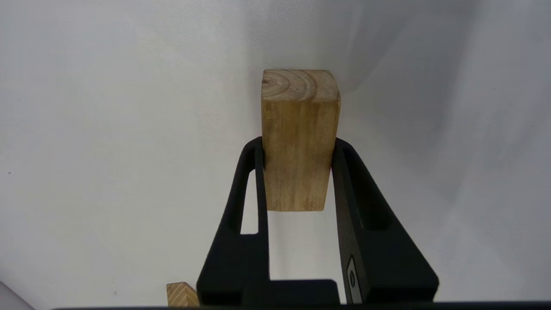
the arched building block at pixel (299, 137) real width = 1.1 in
nearest to cam (the arched building block at pixel (299, 137)|the triangular building blocks at pixel (181, 295)) = the arched building block
true distance the triangular building blocks at pixel (181, 295) to the arched building block at pixel (299, 137) = 9.4 in
